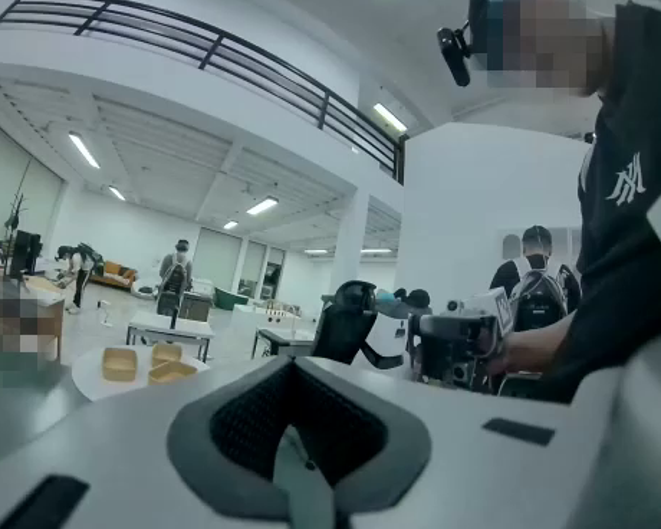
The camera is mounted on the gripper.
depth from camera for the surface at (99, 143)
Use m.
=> 1.959
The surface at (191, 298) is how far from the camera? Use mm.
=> 3371
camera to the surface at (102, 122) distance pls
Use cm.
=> 154.8
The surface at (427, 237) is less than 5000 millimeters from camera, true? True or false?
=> true
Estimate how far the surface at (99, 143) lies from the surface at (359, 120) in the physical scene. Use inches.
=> 166.2
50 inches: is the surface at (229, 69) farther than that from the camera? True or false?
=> true
